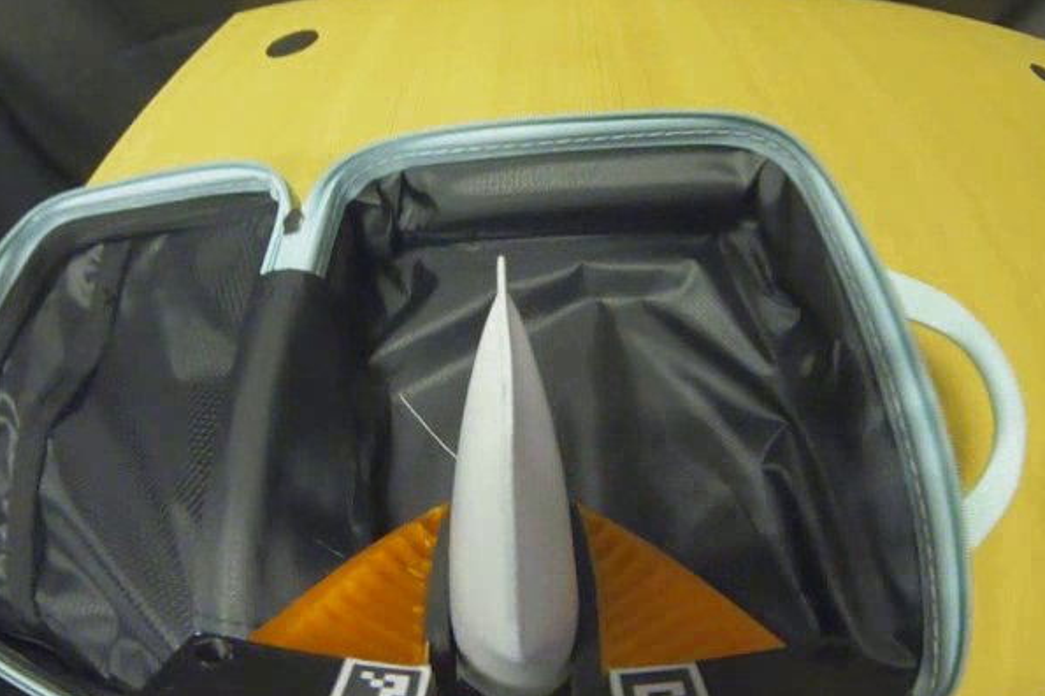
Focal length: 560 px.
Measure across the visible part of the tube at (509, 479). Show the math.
Physical span ≈ 2.2 cm
Edges: (454, 483), (565, 476)
Apparent span = √((565 - 454)² + (483 - 476)²) = 111 px
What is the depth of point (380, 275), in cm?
26.8
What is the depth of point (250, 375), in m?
0.180
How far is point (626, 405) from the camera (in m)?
0.232
